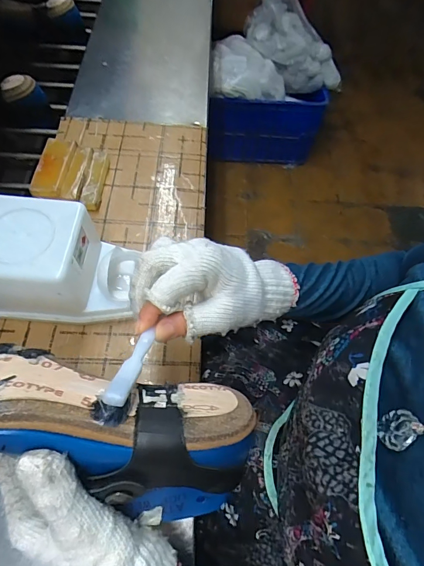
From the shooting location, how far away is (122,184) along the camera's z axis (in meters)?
0.522

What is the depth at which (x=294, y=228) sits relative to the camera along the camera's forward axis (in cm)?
152.6

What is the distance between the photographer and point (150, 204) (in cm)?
50.5

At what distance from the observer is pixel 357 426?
0.651 ft

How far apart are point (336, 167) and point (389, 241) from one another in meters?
0.456

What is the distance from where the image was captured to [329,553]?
0.176 metres

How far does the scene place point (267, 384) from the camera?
1.448 feet

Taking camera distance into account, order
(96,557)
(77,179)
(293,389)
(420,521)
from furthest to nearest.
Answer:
(77,179)
(293,389)
(96,557)
(420,521)

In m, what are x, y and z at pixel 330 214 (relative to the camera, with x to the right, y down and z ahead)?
(0.530, -0.308, 1.603)

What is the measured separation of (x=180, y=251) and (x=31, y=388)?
0.454ft

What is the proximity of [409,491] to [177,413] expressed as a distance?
0.416 ft

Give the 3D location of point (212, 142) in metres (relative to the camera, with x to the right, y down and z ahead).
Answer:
(0.004, -0.619, 1.582)

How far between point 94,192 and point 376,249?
1397 mm

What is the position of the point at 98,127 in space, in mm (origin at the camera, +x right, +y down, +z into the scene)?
(-181, -248, 572)

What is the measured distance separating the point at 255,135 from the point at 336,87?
0.392 metres

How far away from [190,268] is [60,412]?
0.417 ft

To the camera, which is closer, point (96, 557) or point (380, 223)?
point (96, 557)

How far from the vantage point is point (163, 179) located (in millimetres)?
532

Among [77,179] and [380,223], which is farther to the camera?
[380,223]

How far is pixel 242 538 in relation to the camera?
343 millimetres

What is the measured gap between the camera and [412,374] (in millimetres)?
193

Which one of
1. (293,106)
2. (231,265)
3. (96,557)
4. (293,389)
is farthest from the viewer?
(293,106)

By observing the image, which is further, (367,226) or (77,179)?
(367,226)
